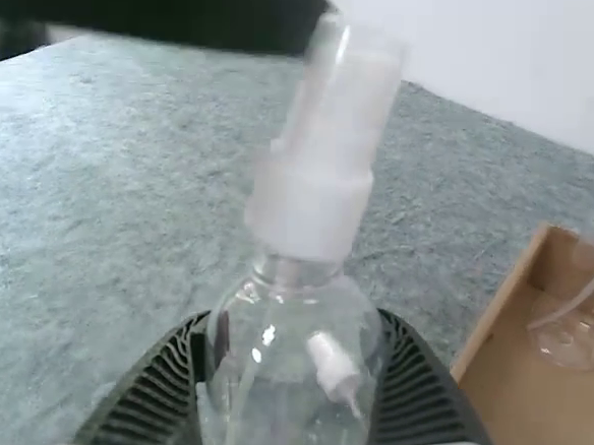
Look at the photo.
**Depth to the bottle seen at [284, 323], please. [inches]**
~4 in

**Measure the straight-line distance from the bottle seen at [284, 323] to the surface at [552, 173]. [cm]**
~38 cm

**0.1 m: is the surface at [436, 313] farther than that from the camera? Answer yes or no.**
yes

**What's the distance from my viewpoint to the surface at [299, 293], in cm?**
~10 cm

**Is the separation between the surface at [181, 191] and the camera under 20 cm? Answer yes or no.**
no

